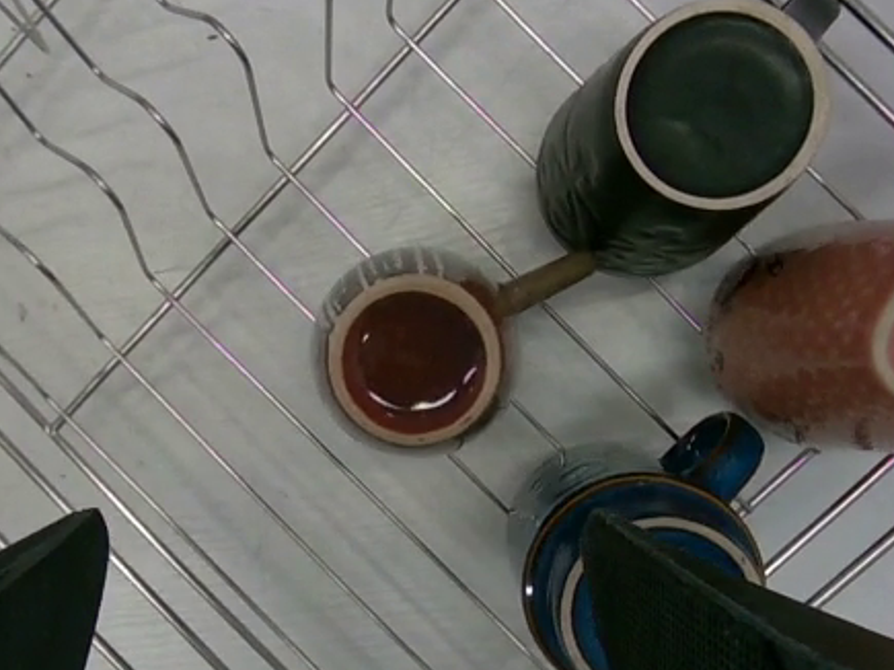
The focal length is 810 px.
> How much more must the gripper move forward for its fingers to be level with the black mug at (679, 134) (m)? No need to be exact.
Around 0.09 m forward.
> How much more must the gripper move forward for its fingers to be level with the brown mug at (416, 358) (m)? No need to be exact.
Around 0.05 m forward.
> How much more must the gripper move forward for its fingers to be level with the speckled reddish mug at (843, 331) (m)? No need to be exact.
Around 0.05 m forward.
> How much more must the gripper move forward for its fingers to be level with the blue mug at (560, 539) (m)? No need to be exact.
Around 0.03 m forward.
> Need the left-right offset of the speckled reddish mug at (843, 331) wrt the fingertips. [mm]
I'd say 118 mm right.
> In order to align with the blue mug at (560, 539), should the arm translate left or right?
The blue mug at (560, 539)? right.
